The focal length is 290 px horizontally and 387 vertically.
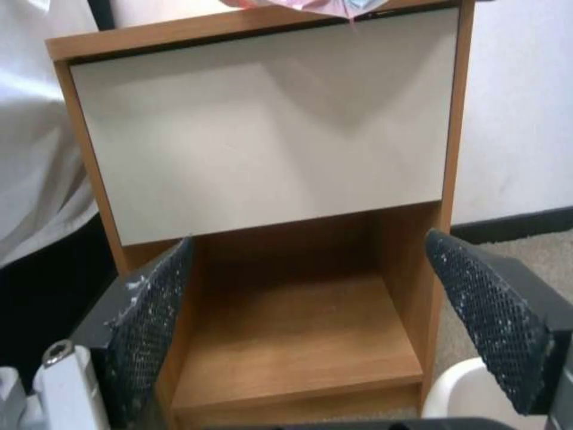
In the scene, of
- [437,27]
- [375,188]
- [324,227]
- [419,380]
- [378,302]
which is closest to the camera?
[437,27]

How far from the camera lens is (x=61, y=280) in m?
0.378

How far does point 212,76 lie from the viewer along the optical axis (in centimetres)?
28.0

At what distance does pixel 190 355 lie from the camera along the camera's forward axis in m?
0.503

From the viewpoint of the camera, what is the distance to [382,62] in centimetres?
28.1

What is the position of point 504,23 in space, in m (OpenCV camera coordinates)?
(0.434, -0.295, 0.578)

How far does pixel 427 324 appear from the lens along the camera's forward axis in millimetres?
402

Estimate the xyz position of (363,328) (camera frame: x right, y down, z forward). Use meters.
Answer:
(0.132, 0.141, 0.504)

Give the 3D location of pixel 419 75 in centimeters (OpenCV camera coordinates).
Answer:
(13.0, -10.6, 28.6)

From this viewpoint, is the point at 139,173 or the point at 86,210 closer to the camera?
the point at 139,173

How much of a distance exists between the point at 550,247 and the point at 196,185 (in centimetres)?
78.8

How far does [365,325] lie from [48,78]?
1.714 ft

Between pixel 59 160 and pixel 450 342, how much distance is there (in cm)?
63.7

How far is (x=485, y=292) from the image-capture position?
90 mm

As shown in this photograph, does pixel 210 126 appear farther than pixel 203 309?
No

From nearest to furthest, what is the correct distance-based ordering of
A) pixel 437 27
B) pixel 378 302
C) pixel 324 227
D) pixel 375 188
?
pixel 437 27 → pixel 375 188 → pixel 378 302 → pixel 324 227

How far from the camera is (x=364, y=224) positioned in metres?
0.666

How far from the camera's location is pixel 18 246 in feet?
0.920

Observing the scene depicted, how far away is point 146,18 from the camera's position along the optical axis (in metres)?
0.551

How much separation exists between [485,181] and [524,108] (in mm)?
137

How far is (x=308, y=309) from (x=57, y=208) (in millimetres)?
401

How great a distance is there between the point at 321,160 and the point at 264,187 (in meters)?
0.066

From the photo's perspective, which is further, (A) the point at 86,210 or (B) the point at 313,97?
(A) the point at 86,210
